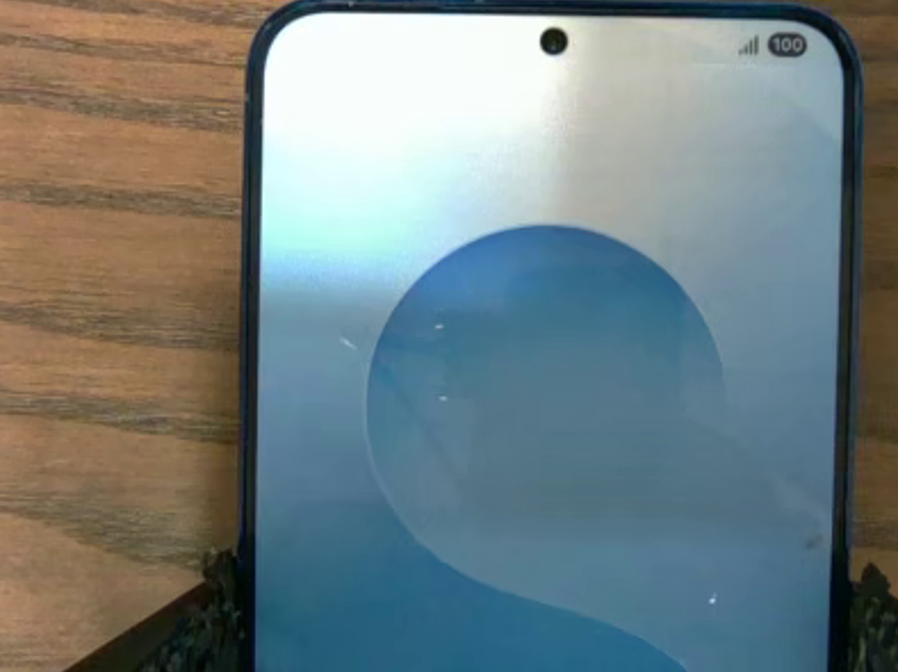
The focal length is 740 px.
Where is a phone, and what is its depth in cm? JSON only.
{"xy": [548, 272], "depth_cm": 8.9}
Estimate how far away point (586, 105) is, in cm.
8.9
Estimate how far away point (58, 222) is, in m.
0.094
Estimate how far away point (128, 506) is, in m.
0.095
